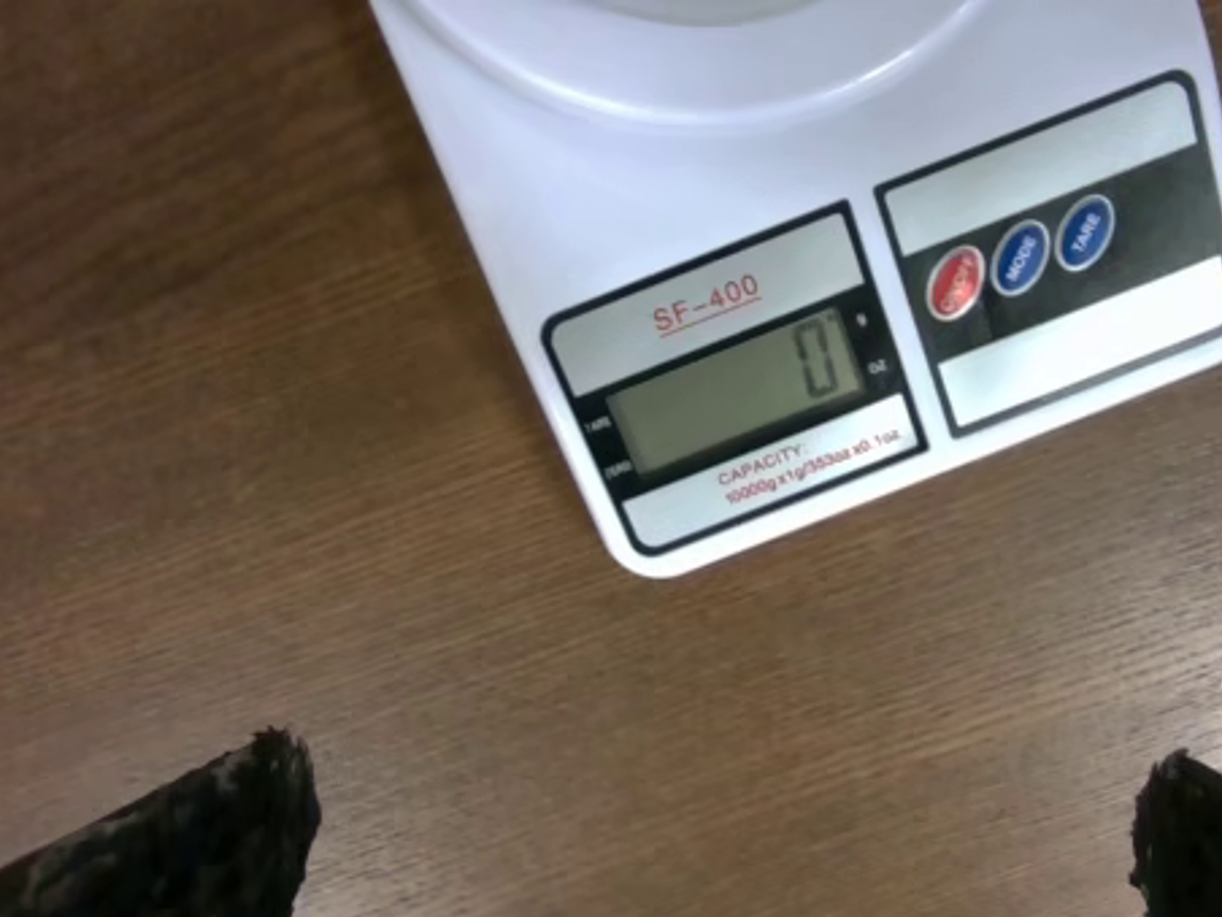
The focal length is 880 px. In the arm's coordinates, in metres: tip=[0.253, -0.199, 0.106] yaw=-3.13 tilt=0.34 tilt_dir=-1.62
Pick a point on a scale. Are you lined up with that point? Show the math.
Scale: at (858, 220)
Where the gripper would land: (725, 574)
Gap right in the picture ≈ 0.026 m
Gap up in the picture ≈ 0.079 m
Picture right, in the arm's axes = (cos(yaw), sin(yaw)) = (cos(-3.13), sin(-3.13)) = (-1.000, -0.012)
Picture up, in the arm's axes = (-sin(yaw), cos(yaw)) = (0.012, -1.000)
Move = gap right × picture right + gap up × picture up = 0.026 × (-1.000, -0.012) + 0.079 × (0.012, -1.000) = (-0.025, -0.079) m
Target = tip + move = (0.253, -0.199) + (-0.025, -0.079) = (0.228, -0.278) m
Distance to move = √((-0.025)² + (-0.079)²) = 0.083 m
Lined up (within 0.02 m)? 0.083 ≥ 0.02, so no
